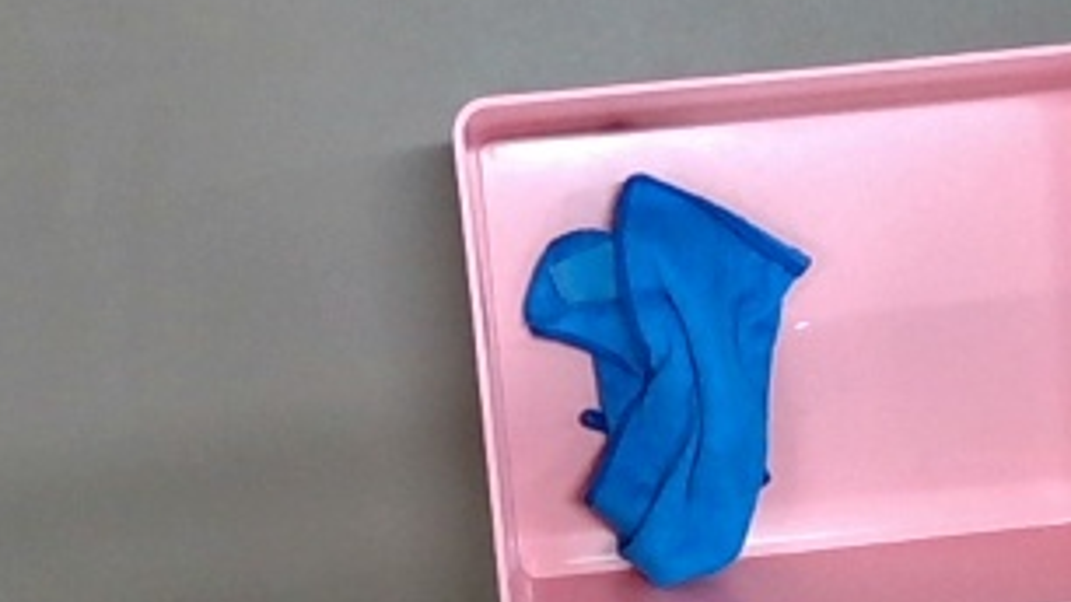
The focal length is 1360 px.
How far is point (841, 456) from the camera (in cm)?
66.7
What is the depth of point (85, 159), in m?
0.641
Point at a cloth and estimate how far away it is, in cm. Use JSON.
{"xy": [673, 295], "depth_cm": 63.2}
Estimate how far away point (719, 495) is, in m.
0.635
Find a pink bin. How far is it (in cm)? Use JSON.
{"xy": [1006, 442], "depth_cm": 66.9}
